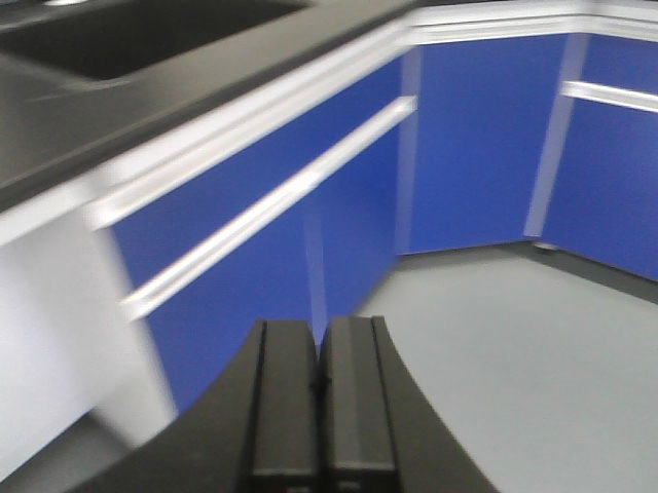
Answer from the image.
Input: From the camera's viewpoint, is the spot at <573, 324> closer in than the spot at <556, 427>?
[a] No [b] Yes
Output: a
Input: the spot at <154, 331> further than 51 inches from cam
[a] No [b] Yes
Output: a
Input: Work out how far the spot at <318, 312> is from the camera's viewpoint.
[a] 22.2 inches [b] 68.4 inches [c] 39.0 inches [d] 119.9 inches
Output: c
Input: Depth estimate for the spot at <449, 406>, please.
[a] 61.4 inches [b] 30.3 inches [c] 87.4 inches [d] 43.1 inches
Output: d
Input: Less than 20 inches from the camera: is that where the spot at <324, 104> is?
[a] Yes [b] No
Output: b
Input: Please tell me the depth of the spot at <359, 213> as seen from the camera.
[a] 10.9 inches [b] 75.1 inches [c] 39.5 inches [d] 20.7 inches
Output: c
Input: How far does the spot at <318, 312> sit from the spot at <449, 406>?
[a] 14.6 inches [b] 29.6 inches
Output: a
